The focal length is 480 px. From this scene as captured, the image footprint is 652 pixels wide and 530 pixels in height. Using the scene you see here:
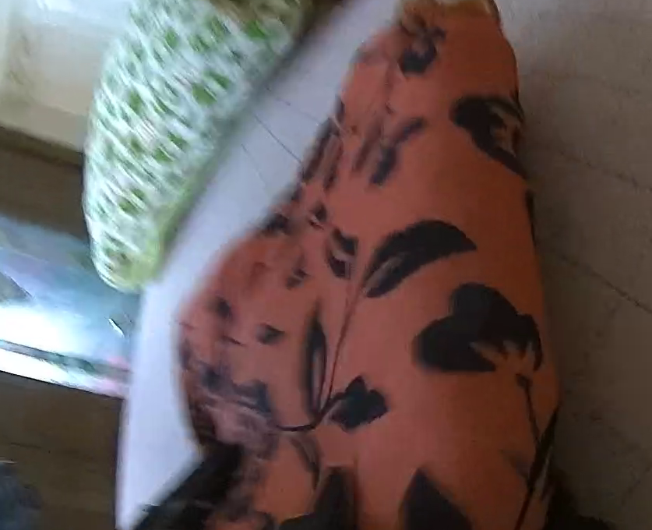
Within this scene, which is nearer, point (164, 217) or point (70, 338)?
point (164, 217)

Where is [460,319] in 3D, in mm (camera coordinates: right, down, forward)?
(29, 12, 102)

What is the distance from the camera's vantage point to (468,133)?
0.418ft

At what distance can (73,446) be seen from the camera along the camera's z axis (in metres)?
0.891

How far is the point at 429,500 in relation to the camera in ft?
0.282

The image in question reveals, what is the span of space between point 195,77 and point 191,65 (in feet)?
0.050

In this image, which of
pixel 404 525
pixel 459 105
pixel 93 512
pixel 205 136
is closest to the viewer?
pixel 404 525

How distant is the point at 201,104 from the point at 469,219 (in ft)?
1.592

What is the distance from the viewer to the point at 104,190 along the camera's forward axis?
61.8 centimetres

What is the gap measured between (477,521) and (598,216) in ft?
0.383

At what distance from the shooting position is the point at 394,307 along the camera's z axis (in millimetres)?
112

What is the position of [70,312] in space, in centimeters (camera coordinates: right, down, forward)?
(-58.0, 8.1, 96.5)

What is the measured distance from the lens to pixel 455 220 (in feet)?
0.375

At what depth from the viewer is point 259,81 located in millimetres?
489

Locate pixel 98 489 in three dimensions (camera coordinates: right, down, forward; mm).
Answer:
(-534, 458, 900)

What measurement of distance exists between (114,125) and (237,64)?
8.15 inches

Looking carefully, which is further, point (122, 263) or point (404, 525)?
point (122, 263)

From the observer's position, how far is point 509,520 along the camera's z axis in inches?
3.22

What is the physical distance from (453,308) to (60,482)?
1.061m

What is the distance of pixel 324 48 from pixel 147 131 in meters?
0.247

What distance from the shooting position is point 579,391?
0.422 ft

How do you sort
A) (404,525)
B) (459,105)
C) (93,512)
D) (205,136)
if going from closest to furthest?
(404,525), (459,105), (205,136), (93,512)

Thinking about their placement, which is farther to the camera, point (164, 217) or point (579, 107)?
point (164, 217)
